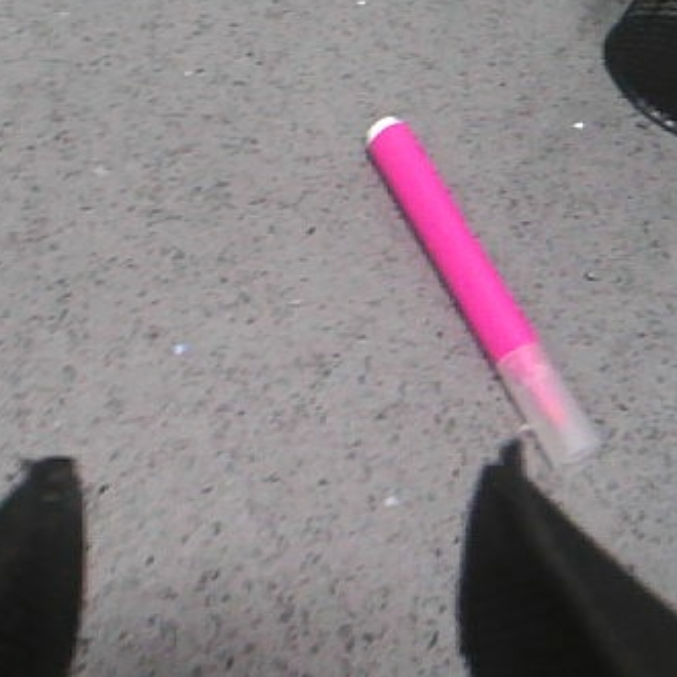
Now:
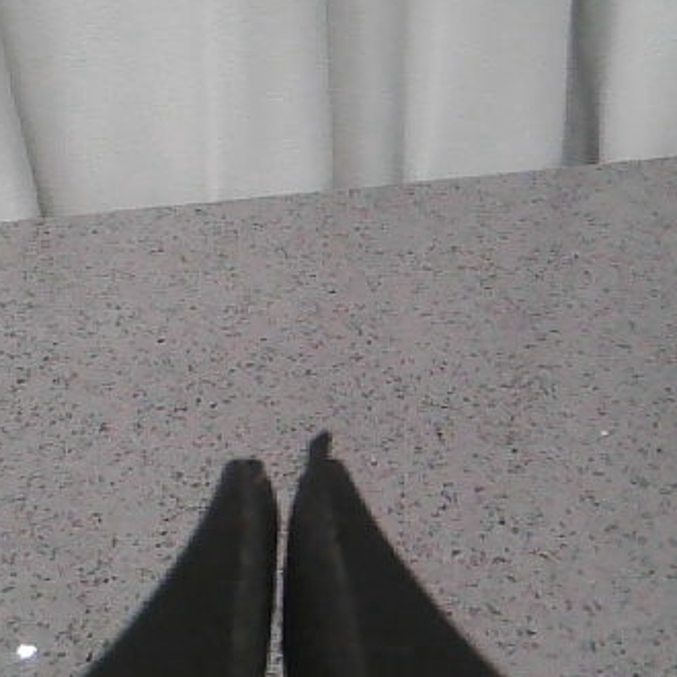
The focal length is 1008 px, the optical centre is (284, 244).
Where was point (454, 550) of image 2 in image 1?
[198, 68]
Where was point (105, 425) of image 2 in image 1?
out of view
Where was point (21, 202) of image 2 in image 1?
out of view
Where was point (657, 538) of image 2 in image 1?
[385, 90]
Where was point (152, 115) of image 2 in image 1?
out of view
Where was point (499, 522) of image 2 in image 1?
[246, 53]
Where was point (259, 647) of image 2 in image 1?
on the gripper
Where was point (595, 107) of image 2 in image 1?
out of view
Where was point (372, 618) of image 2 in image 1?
on the gripper
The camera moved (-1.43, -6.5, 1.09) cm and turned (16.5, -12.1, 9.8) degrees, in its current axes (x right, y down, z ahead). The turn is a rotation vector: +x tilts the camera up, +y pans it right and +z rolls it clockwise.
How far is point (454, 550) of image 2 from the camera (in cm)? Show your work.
In image 1: (198, 68)
Lens distortion: small
With the camera's turn undone = (198, 68) rotated by (-16.5, 12.1, -9.8) degrees = (408, 359)
Shift in y = 359 - 550 = -191 px
Pixels from centre = 359 - 244 = 115 px
Depth = (focal length * move down - pixels from centre * move ahead) / shift = (1008 * (-6.5) - 115 * 1.09) / (-191) = (-6552 - 125.35) / (-191) = -6677.35 / (-191) = 35.0 cm
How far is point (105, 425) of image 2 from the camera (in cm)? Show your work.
In image 1: out of view, so can't triangulate
Depth: about 40.7 cm
